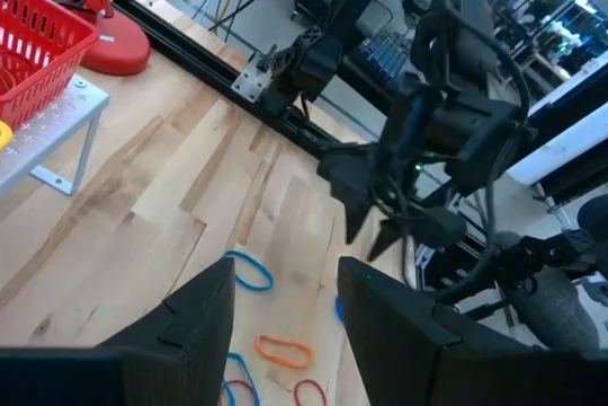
**Question:** To slide the red basket @ (44, 33) to the nearest side edge of the photo, which way should it move, right or left?
**Answer:** left

**Question:** Would the part of the red basket @ (44, 33) be in the half of this photo touching the neighbouring image if the neighbour went on the right?
**Answer:** no

